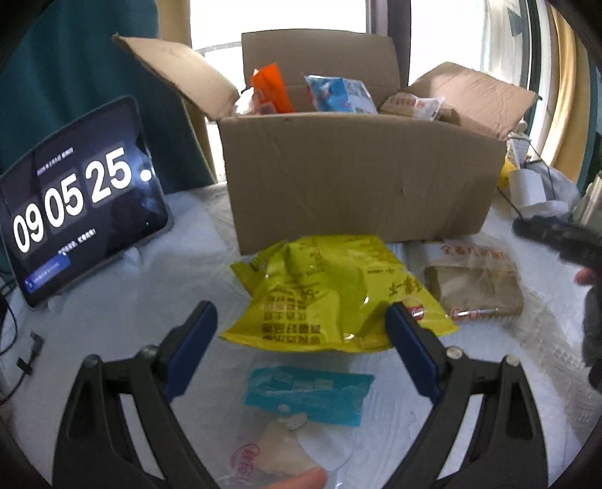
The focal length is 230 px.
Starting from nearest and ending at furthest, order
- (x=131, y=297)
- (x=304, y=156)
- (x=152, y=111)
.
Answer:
(x=304, y=156) → (x=131, y=297) → (x=152, y=111)

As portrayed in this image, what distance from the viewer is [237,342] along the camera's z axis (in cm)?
10.3

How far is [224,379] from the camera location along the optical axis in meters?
0.133

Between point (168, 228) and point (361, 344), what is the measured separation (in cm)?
24.5

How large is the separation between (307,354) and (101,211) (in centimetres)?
25.1

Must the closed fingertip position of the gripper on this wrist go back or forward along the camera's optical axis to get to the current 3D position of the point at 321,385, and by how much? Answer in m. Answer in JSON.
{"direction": "back", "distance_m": 0.022}

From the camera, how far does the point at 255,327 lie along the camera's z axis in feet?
0.356

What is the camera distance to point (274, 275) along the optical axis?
0.127 m

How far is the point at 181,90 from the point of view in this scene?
106mm

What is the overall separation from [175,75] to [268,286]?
156mm

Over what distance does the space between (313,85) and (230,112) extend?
80 millimetres

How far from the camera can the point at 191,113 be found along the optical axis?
0.231 m

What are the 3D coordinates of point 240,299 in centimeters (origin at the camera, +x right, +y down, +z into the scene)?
(-4.8, 4.6, 18.2)

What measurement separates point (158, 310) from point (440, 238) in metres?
0.277

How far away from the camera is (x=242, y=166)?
0.133 metres

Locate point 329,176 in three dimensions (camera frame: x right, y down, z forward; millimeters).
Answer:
(20, -44, 146)

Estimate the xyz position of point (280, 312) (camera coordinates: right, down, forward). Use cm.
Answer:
(-0.9, 3.4, 11.2)

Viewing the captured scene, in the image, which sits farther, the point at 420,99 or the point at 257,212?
the point at 420,99

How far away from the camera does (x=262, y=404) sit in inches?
3.93

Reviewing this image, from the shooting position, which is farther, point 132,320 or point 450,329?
point 132,320

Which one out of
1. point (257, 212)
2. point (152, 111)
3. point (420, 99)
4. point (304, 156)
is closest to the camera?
point (304, 156)

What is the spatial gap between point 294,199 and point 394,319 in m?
0.099

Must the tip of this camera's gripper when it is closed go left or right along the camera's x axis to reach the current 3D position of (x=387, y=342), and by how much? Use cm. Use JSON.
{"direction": "right", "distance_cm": 4.3}

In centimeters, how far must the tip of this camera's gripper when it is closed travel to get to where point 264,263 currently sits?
3.2

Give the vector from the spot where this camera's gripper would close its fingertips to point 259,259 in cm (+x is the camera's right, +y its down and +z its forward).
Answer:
(-2.5, -2.5, 1.5)

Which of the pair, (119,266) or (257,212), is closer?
(257,212)

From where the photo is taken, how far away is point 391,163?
14.6 centimetres
